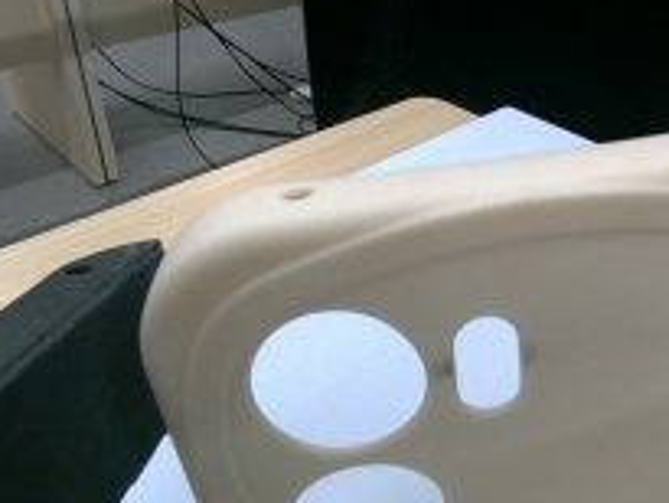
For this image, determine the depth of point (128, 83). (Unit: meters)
Estimated at 2.144 meters.
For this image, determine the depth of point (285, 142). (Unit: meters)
Estimated at 1.893 meters.
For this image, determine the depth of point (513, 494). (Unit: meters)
Estimated at 0.082 meters.
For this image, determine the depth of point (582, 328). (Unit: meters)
Estimated at 0.071 meters.
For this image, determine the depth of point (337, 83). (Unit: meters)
Estimated at 1.460 meters.
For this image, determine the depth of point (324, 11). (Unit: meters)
Estimated at 1.358 meters.
